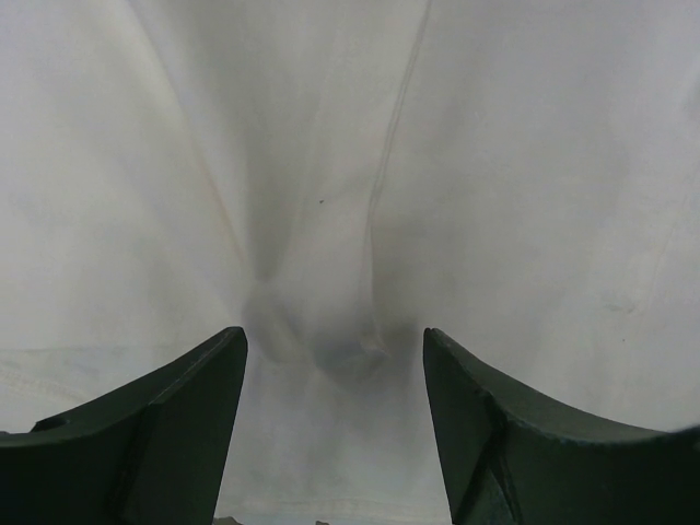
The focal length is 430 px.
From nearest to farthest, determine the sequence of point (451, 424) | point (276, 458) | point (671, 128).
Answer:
point (451, 424) → point (671, 128) → point (276, 458)

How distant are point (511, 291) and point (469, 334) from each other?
2.3 centimetres

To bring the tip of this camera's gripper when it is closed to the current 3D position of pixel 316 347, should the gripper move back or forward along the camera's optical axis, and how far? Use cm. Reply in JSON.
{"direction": "forward", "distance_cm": 2.3}

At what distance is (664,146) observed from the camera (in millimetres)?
149

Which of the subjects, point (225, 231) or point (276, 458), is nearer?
point (225, 231)

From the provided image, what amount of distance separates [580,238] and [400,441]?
0.356ft

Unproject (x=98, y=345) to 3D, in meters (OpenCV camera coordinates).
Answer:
(-0.106, 0.033, 0.174)

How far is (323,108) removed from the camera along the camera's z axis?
151mm

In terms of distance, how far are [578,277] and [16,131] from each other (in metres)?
0.217

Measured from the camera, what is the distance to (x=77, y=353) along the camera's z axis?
0.575ft

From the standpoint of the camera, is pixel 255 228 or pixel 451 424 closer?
pixel 451 424

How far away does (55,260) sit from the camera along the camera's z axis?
6.56 inches

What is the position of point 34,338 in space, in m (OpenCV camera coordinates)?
(-0.134, 0.030, 0.174)

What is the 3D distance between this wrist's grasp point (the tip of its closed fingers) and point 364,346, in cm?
2.6

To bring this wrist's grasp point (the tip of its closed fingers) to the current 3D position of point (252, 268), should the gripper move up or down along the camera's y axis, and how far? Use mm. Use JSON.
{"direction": "up", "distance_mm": 23}

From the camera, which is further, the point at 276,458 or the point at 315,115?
the point at 276,458

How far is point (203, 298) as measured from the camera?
0.552 feet

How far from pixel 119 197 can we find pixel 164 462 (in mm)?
112

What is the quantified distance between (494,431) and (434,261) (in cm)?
9.1

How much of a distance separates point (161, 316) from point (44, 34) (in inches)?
4.27

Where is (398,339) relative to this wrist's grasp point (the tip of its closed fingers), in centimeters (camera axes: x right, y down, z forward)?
(2.5, 0.5, 2.1)

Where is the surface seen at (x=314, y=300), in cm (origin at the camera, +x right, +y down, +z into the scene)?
(-1.7, 1.3, 16.7)

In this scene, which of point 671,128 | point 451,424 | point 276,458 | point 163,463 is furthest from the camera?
point 276,458

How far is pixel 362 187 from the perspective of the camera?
0.514 ft

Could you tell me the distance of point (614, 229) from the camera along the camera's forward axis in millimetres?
157

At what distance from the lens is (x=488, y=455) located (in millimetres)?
81

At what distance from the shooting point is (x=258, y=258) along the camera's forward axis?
164 mm
